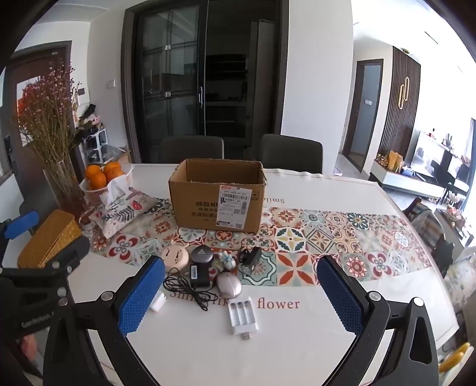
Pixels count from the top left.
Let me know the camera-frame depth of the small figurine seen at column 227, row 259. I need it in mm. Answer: 405 millimetres
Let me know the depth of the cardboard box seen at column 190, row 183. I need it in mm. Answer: 430 millimetres
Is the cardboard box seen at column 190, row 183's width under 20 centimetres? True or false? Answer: false
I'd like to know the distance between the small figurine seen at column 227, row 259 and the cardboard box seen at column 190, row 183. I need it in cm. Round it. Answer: 20 centimetres
